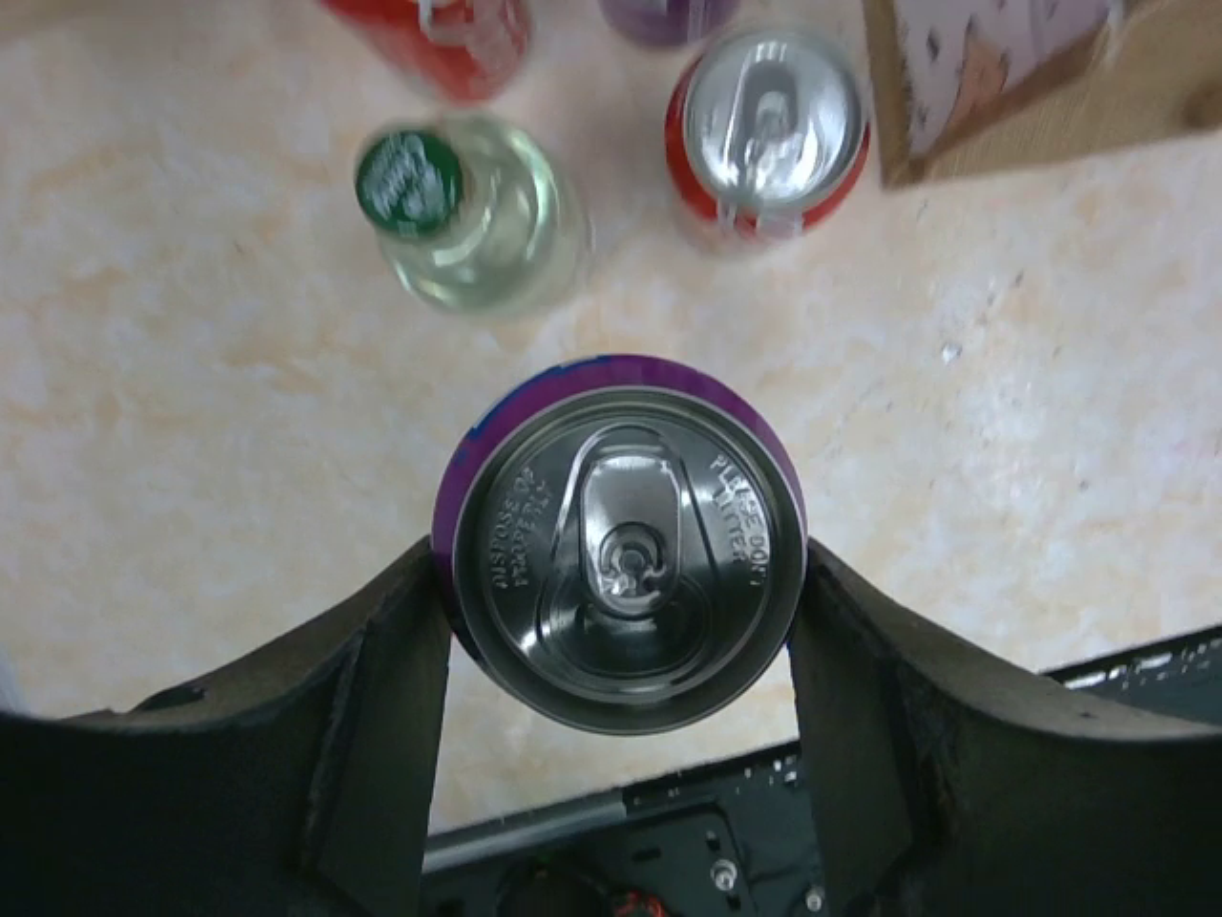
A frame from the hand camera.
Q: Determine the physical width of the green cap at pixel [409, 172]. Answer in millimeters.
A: Approximately 26 mm.
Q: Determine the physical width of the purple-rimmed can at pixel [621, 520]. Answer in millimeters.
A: Approximately 58 mm.
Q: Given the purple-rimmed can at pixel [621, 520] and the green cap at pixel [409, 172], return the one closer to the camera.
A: The purple-rimmed can.
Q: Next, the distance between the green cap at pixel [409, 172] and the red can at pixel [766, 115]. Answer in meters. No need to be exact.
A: Approximately 0.11 m.
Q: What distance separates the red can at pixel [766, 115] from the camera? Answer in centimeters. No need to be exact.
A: Approximately 22 cm.
